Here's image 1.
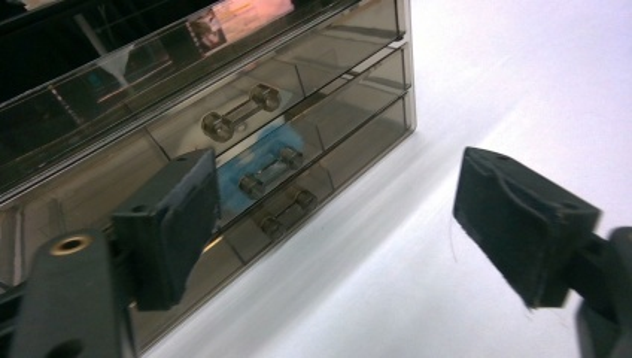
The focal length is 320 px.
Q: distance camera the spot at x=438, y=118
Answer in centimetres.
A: Around 24.0 centimeters.
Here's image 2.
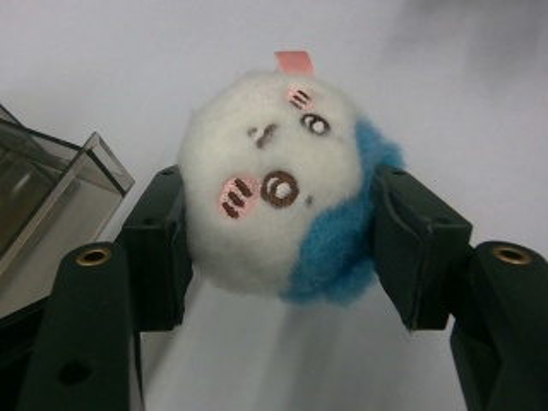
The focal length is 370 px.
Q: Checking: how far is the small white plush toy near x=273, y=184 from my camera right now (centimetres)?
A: Around 9.2 centimeters.
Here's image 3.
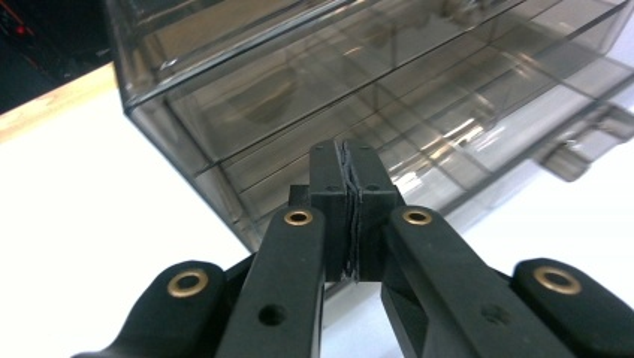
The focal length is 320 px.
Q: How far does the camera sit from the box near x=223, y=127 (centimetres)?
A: Around 9.8 centimeters.
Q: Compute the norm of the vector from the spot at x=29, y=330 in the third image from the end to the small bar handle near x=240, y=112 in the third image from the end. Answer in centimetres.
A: Around 10.3 centimeters.
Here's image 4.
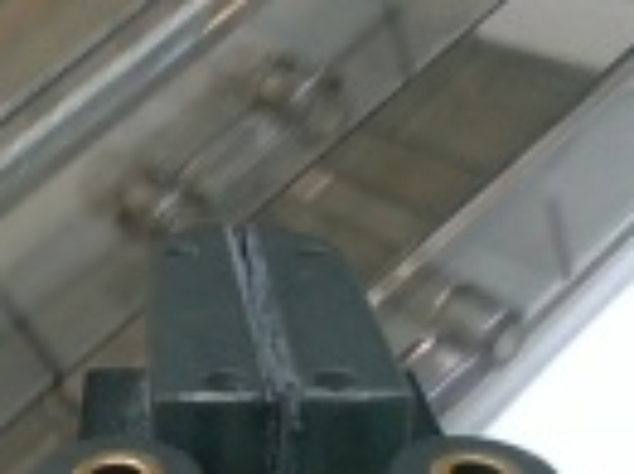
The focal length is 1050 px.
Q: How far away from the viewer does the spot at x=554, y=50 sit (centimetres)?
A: Around 18.9 centimeters.
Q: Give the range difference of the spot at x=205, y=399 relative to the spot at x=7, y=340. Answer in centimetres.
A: Around -5.5 centimeters.
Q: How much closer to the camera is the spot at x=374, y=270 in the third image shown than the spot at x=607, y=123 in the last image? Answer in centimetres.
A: 11.9 centimeters.
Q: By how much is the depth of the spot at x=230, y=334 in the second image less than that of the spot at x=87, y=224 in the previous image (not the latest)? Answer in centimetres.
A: 5.5 centimeters.
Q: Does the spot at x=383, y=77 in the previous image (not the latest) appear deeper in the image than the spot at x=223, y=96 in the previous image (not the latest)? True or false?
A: True.
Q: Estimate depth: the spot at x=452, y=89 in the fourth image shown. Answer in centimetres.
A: Around 17.5 centimeters.
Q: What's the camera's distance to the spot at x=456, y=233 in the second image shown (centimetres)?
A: Around 7.4 centimeters.
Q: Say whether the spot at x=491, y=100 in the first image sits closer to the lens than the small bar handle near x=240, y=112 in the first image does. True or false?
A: False.
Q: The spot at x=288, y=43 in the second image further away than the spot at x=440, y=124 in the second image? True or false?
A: True.
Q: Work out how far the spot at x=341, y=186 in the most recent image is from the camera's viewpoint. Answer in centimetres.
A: Around 16.5 centimeters.
